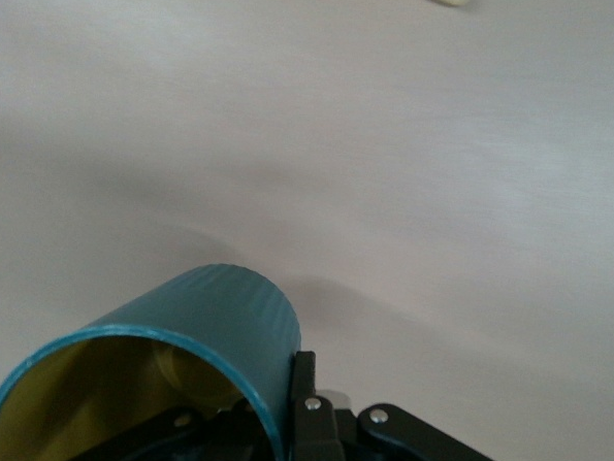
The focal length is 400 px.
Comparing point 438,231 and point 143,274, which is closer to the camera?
point 438,231

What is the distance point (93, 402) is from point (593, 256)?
277 mm

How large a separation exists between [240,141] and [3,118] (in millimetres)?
164

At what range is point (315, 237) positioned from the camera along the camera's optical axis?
25.8 centimetres

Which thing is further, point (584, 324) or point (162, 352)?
point (584, 324)

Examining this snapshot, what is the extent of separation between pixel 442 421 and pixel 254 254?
0.168 metres

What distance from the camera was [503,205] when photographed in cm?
24.0

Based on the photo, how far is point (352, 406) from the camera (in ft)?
0.886

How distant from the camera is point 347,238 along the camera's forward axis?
0.838 ft

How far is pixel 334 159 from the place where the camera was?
248 mm

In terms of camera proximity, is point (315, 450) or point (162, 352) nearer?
point (315, 450)

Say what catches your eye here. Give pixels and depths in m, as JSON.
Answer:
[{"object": "cup", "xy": [228, 319], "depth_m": 0.131}]

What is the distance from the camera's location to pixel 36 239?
11.08 inches

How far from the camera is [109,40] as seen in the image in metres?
0.253

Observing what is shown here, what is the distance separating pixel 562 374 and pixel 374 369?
121 millimetres

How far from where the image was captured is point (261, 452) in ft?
0.336

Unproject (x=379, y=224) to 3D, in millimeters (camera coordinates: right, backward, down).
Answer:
(46, -251, -4)

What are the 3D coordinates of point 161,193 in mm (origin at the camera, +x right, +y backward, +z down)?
(-96, -267, -25)
